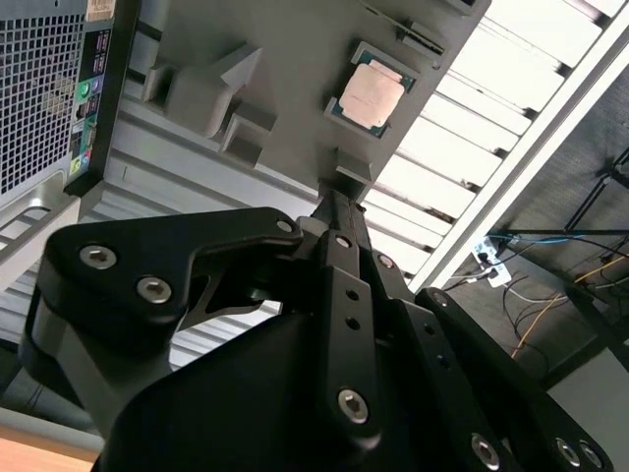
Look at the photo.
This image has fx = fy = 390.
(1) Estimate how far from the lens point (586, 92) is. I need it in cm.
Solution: Point (586, 92) sits about 32.2 centimeters away.
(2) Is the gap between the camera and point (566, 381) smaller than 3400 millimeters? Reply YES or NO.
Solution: YES.
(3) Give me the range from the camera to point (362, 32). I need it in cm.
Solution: It's 30.1 centimeters away.
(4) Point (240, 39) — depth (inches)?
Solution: It's about 12.1 inches away.
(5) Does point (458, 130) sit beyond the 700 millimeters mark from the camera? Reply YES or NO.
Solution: NO.
